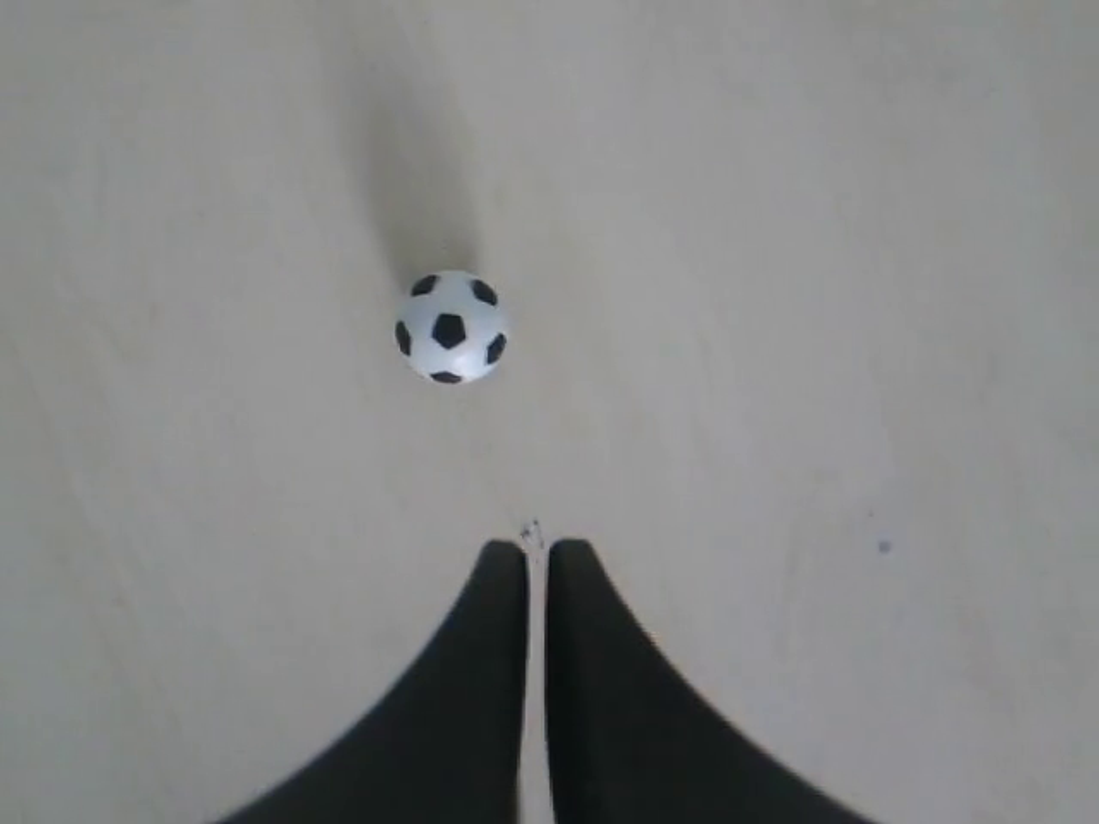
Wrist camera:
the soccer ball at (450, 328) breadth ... 3.2 centimeters
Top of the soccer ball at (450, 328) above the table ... 3.7 centimeters
